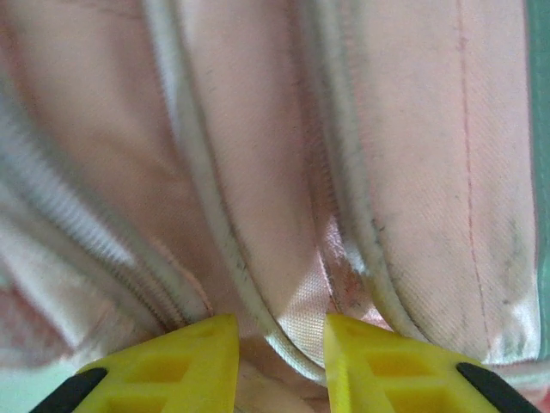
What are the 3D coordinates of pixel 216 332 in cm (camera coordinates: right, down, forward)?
(-1.4, 2.9, 7.8)

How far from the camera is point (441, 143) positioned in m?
0.09

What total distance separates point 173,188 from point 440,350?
2.83 inches

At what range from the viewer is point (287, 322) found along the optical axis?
0.09 metres

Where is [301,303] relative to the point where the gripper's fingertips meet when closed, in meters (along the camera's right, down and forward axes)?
(0.006, -0.008, 0.001)

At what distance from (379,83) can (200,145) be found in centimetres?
4.8

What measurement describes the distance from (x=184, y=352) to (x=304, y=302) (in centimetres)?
3.6

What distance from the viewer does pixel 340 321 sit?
8.2 cm

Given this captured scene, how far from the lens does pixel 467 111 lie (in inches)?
3.51

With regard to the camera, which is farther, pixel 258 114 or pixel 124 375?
pixel 258 114

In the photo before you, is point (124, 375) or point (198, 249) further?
point (198, 249)

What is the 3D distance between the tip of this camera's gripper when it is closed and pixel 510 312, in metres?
0.07

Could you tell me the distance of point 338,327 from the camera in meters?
0.08

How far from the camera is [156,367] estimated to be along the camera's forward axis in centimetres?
7.0

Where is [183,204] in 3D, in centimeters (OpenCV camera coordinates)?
(-2.4, 0.0, 8.8)

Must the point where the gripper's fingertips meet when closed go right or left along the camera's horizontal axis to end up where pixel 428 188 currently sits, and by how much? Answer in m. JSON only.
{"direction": "right", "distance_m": 0.040}

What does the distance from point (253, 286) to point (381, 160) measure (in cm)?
4.8

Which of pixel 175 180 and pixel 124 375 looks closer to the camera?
pixel 124 375

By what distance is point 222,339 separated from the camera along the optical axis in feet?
0.25

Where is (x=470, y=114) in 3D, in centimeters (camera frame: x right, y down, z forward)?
(5.2, -2.5, 8.9)

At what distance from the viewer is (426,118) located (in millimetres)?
88

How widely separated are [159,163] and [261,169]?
27 mm

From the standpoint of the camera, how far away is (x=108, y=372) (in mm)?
62

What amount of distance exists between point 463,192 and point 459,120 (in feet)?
0.06
